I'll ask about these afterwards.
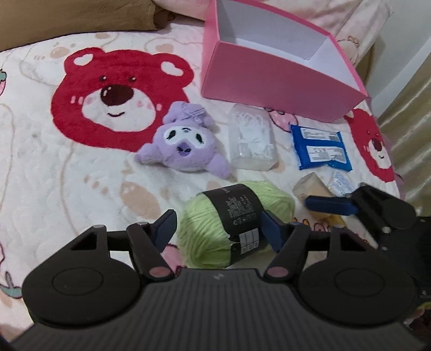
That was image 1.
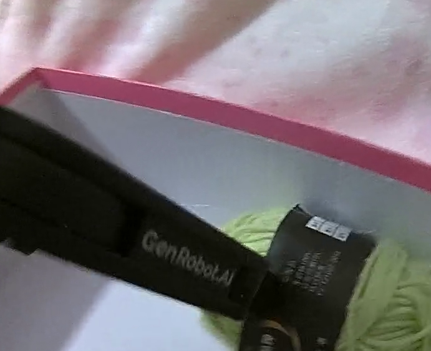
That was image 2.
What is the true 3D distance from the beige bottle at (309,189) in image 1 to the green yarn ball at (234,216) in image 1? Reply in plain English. I'd say 15.4 cm.
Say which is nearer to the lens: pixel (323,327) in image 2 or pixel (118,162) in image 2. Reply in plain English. The nearer one is pixel (323,327) in image 2.
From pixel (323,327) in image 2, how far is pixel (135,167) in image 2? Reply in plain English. approx 16.2 cm
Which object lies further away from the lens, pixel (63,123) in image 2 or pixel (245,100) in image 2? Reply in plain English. That's pixel (63,123) in image 2.
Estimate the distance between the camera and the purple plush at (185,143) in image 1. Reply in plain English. 22.1 cm.
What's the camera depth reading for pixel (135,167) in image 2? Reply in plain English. I'd estimate 27.0 cm.
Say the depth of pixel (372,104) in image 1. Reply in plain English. It's 81.5 cm away.
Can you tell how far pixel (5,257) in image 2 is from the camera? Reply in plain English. It's 27.6 cm away.
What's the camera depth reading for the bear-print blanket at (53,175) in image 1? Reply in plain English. Approximately 18.3 cm.
